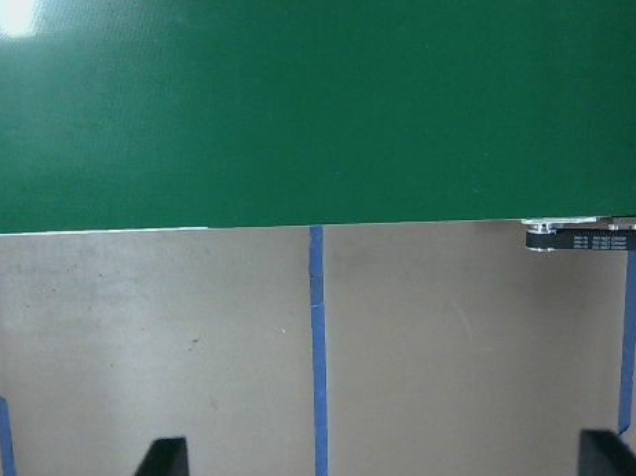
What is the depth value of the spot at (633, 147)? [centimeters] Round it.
39 cm
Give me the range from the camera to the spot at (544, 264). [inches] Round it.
19 in
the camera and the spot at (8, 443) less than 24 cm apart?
no
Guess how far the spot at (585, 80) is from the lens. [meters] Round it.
0.38 m
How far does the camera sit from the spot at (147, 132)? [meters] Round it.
0.39 m
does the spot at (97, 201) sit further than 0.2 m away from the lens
yes
